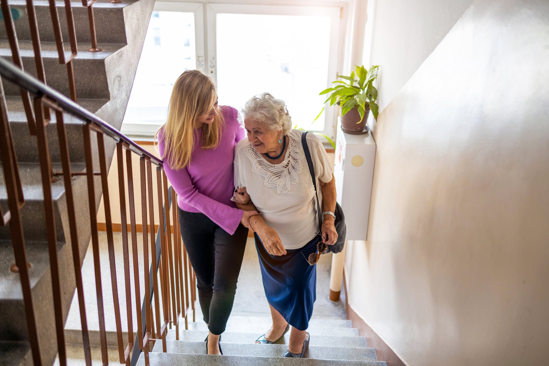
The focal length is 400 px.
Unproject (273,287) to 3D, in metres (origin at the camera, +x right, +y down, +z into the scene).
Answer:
(0.00, 0.56, 2.16)

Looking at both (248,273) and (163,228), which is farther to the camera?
(248,273)

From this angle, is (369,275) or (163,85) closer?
(369,275)

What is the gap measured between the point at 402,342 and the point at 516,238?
104 cm

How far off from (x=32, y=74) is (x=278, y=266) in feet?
4.73

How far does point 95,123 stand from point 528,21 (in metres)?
1.19

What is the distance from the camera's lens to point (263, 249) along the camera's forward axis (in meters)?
2.11

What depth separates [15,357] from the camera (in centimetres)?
124

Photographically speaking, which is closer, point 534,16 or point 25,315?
point 534,16

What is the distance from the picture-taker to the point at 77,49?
1.90 m

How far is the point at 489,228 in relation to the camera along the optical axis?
111 cm

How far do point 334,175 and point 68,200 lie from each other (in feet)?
8.19

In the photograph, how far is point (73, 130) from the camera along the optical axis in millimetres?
1618

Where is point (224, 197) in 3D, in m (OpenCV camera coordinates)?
(-0.24, 0.07, 1.93)

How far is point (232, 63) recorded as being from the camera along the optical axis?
14.0ft

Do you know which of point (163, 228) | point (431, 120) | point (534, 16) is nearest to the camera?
point (534, 16)

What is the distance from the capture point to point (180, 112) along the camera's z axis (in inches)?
67.4

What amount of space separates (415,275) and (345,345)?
48.3 inches

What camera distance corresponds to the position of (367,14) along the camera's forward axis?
10.6 feet

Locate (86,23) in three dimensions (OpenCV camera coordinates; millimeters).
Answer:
(-924, -784, 1990)

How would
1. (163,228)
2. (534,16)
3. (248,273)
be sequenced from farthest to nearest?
(248,273)
(163,228)
(534,16)

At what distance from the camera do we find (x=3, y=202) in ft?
4.62

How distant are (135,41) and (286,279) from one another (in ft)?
4.80
